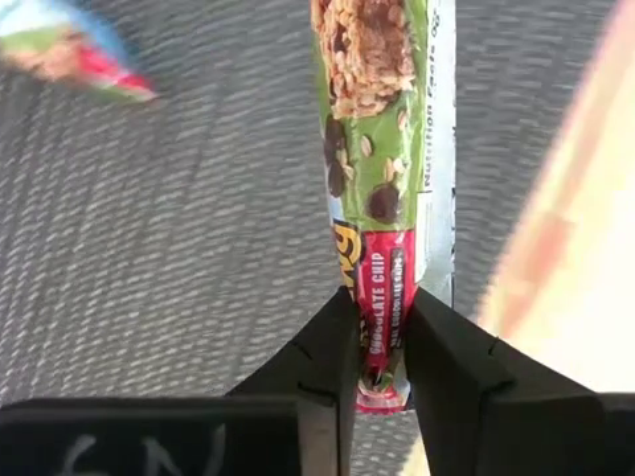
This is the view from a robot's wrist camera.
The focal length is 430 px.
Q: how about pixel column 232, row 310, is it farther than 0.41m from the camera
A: No.
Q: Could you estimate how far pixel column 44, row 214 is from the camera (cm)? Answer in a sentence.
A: Pixel column 44, row 214 is at a depth of 21.0cm.
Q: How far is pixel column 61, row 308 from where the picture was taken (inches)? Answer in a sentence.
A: Looking through the camera, pixel column 61, row 308 is about 8.5in away.
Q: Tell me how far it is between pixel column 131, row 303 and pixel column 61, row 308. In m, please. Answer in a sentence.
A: Pixel column 131, row 303 and pixel column 61, row 308 are 0.035m apart.
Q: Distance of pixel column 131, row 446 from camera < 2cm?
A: No.
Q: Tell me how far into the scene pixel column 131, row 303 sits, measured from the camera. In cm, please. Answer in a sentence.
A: The depth of pixel column 131, row 303 is 21.3cm.
